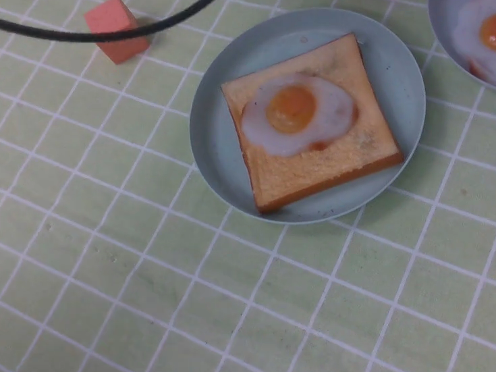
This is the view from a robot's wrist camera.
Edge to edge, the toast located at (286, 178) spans 11 cm.
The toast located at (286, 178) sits 45 cm from the camera.
